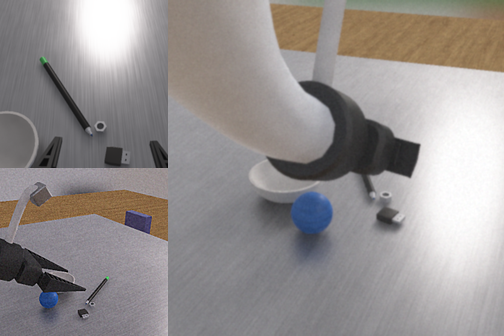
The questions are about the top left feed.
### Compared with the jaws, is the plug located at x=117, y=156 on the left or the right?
Right.

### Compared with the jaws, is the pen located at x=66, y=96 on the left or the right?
Left.

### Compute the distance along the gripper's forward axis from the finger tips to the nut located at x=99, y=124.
4 in.

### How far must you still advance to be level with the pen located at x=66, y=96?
5 in.

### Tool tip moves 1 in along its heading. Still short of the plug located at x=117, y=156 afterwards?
Yes.

